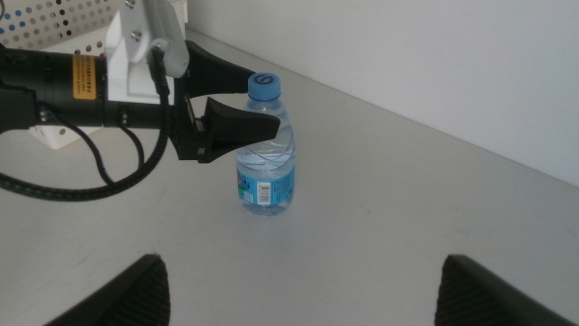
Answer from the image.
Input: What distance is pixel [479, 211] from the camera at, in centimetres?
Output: The depth is 53 cm.
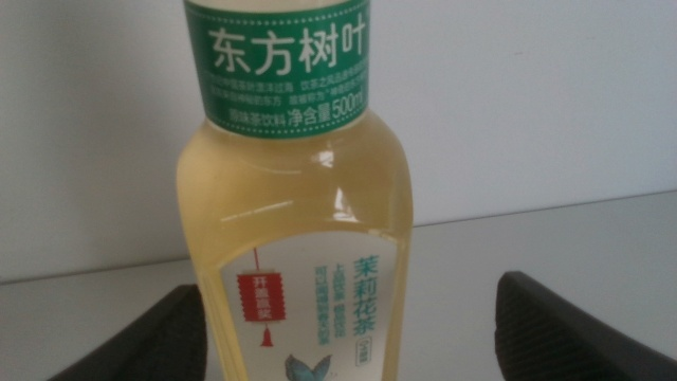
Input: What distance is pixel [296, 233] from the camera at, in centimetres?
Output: The depth is 11 cm.
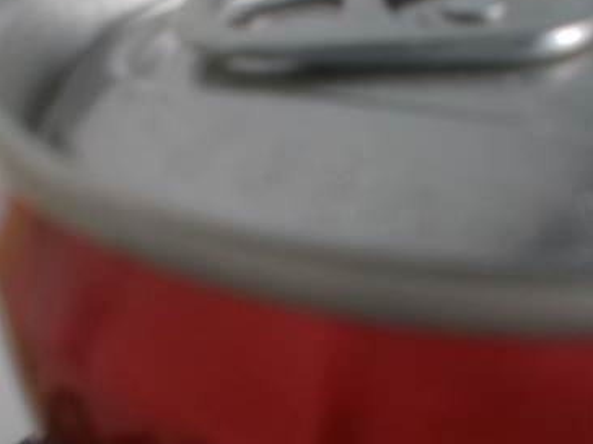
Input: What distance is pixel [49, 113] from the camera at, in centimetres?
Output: The depth is 35 cm.
